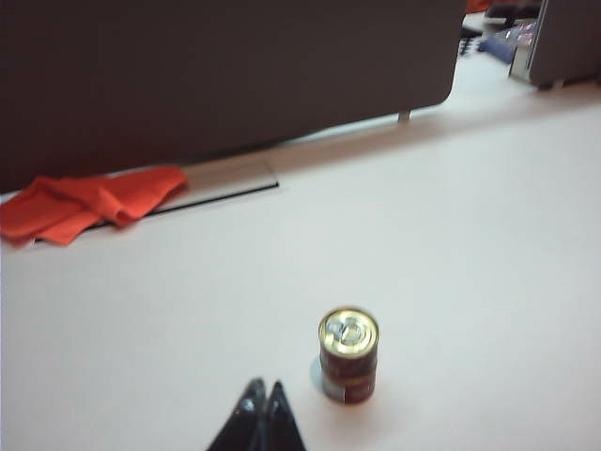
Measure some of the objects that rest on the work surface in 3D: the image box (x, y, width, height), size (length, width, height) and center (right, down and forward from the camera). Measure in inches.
1. small tin can: [318, 307, 61, 96], [2.1, 2.0, 2.9], [1.8, 4.9, 15.7] in

